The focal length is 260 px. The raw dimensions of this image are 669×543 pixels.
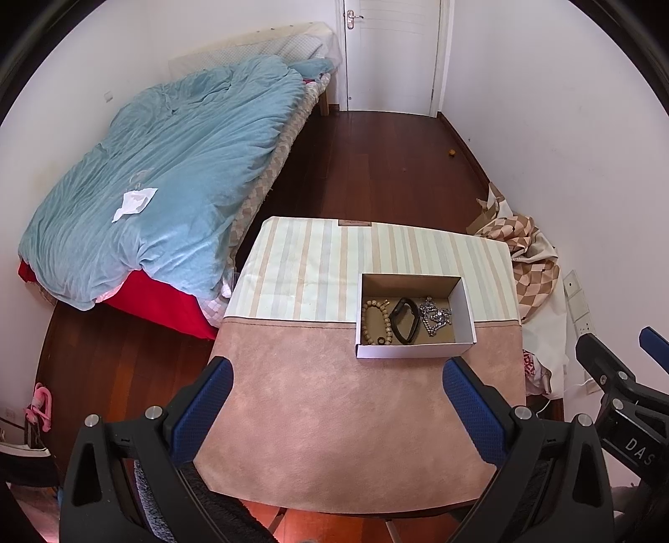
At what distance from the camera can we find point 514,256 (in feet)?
2.502

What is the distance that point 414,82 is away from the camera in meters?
1.679

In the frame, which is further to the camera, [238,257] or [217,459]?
[238,257]

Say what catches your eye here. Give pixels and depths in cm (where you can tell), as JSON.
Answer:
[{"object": "black band", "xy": [404, 320]}, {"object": "wooden bead bracelet", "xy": [372, 320]}, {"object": "cloth-covered table", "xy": [334, 417], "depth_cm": 35.0}, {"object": "blue duvet", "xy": [159, 183], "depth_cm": 43.8}, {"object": "silver chain", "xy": [435, 315]}, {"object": "shallow white cardboard box", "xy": [465, 310], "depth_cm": 37.1}]

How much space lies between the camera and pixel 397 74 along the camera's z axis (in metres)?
1.632

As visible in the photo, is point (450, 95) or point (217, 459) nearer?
point (217, 459)

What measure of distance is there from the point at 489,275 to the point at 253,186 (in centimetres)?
62.1

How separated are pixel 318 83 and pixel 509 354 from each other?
176.5cm

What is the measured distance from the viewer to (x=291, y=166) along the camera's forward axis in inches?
57.98

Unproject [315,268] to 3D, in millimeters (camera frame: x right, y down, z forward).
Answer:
(-41, -29, 498)

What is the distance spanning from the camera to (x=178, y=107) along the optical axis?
1.151 metres

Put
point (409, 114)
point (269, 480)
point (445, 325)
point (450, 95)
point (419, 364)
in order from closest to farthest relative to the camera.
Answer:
point (269, 480), point (419, 364), point (445, 325), point (450, 95), point (409, 114)

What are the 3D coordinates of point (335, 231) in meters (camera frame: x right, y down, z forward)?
(-0.001, -0.113, 0.549)

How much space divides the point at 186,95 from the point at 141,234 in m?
1.617

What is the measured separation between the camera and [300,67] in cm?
127.7

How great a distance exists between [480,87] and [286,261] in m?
1.677

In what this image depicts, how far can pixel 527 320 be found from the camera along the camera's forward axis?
69.8 cm

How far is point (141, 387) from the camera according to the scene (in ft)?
2.482
